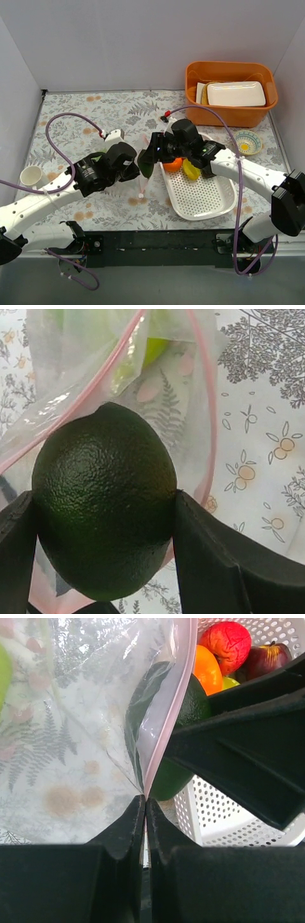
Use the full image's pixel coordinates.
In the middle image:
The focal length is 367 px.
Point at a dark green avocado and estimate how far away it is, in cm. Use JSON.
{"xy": [104, 499], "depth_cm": 12.2}
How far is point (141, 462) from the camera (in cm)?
12.6
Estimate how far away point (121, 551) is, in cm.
12.4
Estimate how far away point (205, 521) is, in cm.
10.7
